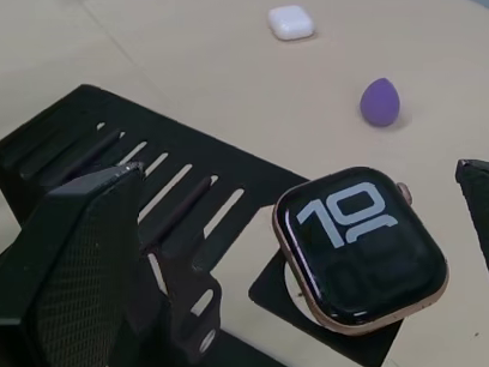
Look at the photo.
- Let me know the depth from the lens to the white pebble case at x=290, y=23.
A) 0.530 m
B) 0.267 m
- A
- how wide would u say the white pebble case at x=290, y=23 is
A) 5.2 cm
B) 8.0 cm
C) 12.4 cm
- A
